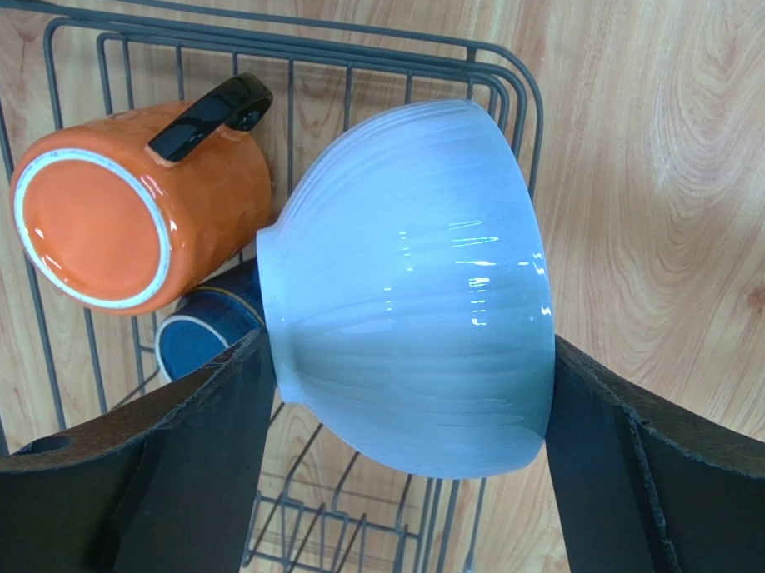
Input: If the robot must leave behind whichever item appears nearer the top of the photo, which of the dark blue mug near column 202, row 332 or the orange mug near column 141, row 207 does it take?
Output: The dark blue mug
Input: Which direction, left or right, would you tug the orange mug near column 141, row 207 to get it farther from the middle of the image?
Output: Left
Input: Picture a shutter sliding up over the image from the bottom. Which gets covered first: the orange mug near column 141, row 207 or the dark blue mug near column 202, row 332?
Output: The dark blue mug
